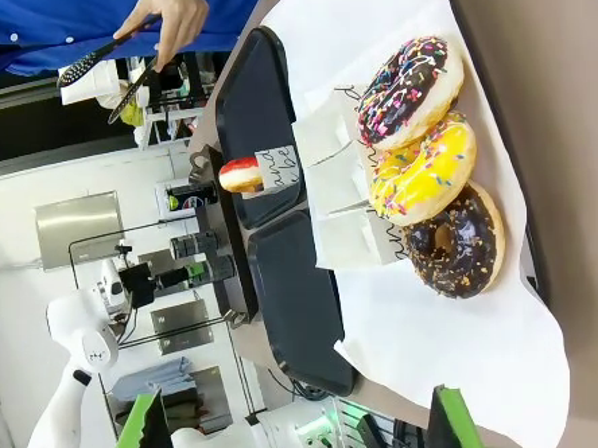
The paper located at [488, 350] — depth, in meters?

Somewhere near 0.360 m.

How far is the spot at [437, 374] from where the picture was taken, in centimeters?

That's 42.0 cm.

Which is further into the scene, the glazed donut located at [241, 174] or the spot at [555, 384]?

Probably the glazed donut located at [241, 174].

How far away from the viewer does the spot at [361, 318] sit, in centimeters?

51.9 cm.

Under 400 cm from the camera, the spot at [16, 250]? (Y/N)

Y

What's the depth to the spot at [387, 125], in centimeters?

Maybe 35.9 cm.

